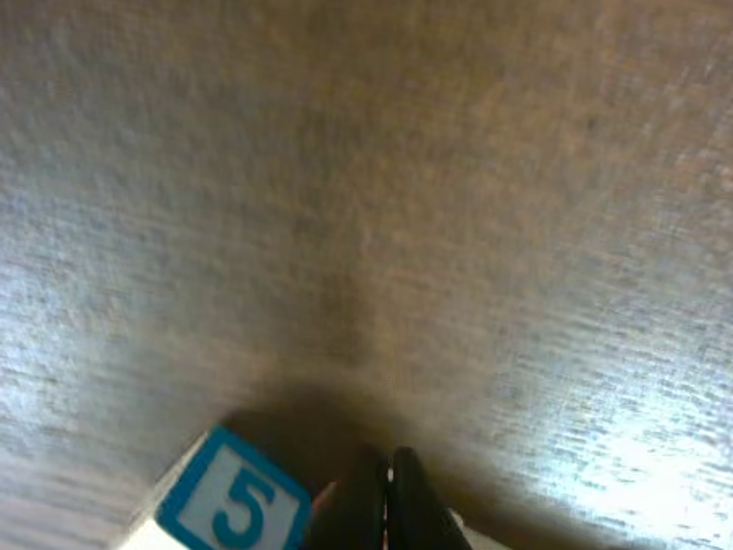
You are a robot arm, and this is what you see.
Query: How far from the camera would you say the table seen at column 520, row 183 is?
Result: Approximately 3.8 inches
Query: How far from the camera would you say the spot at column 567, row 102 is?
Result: Approximately 3.5 inches
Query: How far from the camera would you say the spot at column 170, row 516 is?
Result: Approximately 3.8 inches
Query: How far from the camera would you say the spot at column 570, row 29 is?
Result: Approximately 3.4 inches
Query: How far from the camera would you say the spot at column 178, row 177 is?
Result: Approximately 4.1 inches
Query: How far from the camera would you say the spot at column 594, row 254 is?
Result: Approximately 3.8 inches
